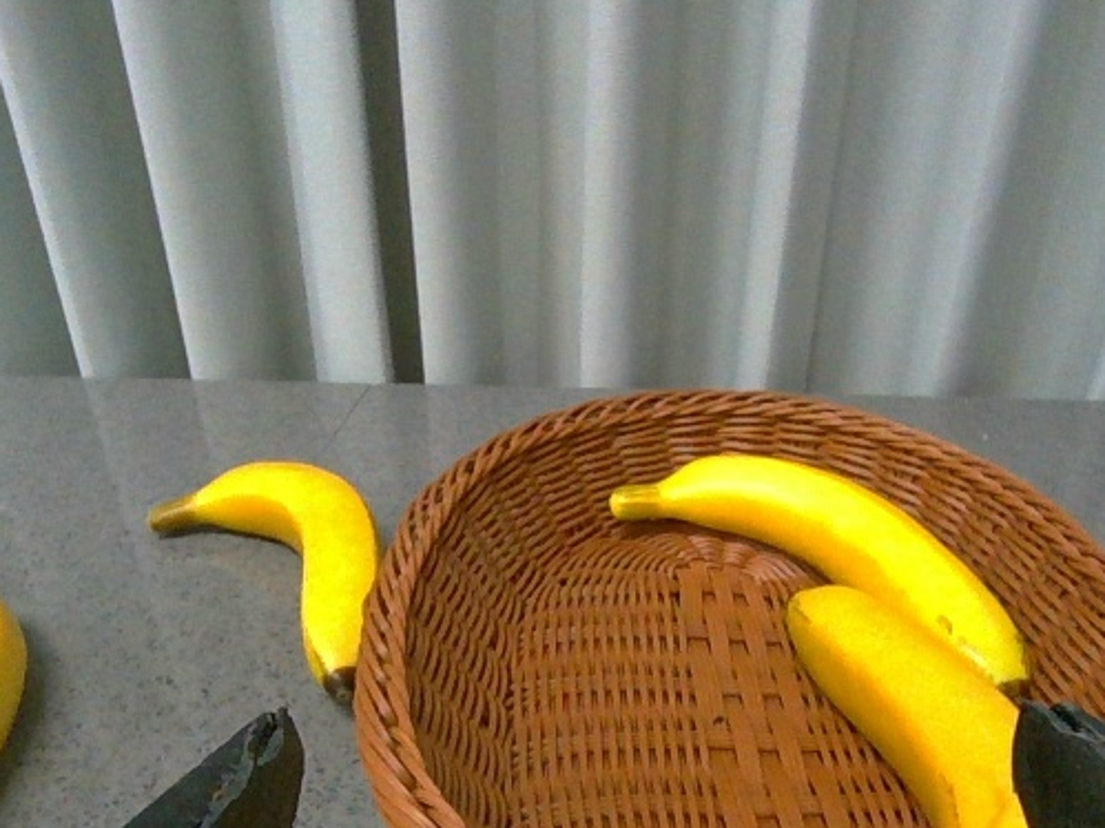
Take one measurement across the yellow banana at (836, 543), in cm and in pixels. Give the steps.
True size ≈ 15.8 cm
Opposite edges: (674, 472), (1011, 620)
Size in the image = √((1011 − 674)² + (620 − 472)²) = 368 px
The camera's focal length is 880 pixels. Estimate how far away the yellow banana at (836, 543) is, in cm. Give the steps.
Distance from the camera = focal length × true size / size in the image = 880 × 15.8 / 368 = 37.8 cm
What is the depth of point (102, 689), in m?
0.346
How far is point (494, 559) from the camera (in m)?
0.374
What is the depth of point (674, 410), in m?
0.430
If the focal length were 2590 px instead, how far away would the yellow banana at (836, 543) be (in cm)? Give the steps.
Distance from the camera = focal length × true size / size in the image = 2590 × 15.8 / 368 = 111.2 cm
